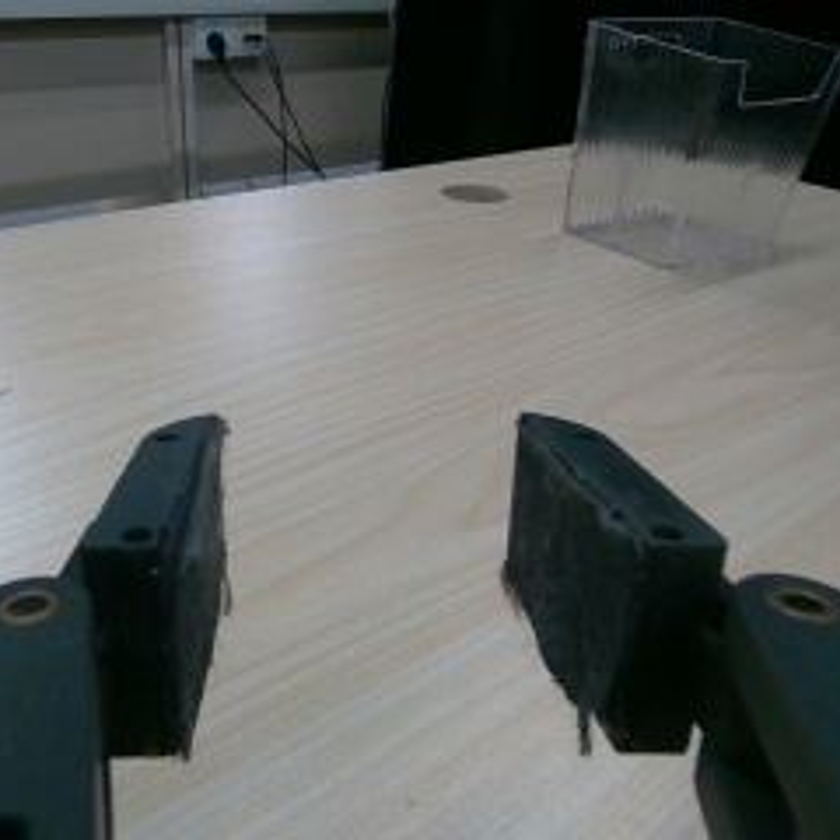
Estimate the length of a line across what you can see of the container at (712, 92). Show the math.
Actual size ≈ 12.1 cm
Edge pixels: (577, 114), (798, 169)
Size in pixels = √((798 - 577)² + (169 - 114)²) = 228 px
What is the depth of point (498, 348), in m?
0.326
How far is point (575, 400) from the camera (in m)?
0.289
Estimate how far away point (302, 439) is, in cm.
26.2
